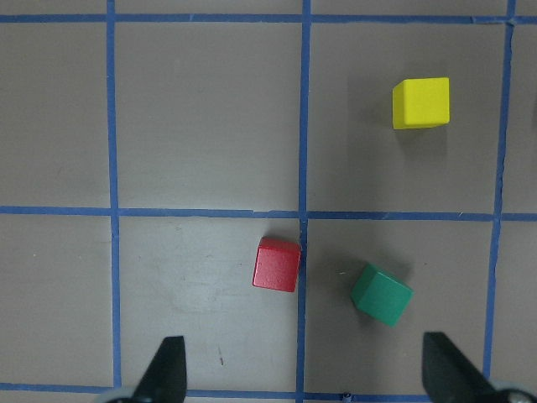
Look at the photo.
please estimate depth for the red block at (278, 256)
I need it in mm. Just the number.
441

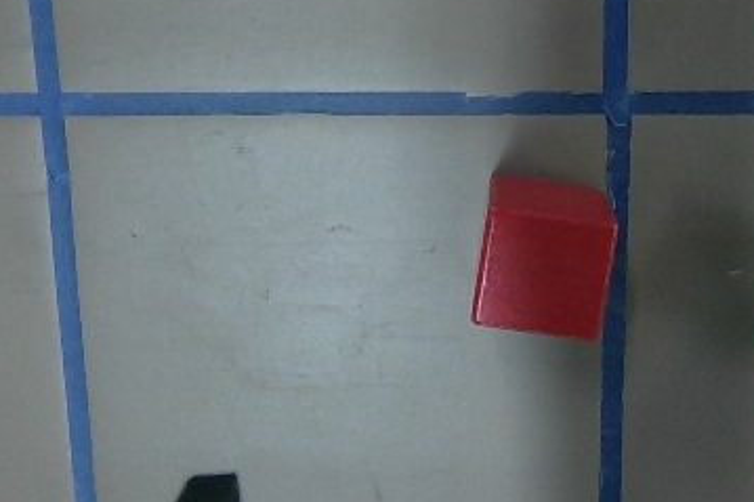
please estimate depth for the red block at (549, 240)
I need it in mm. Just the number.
364

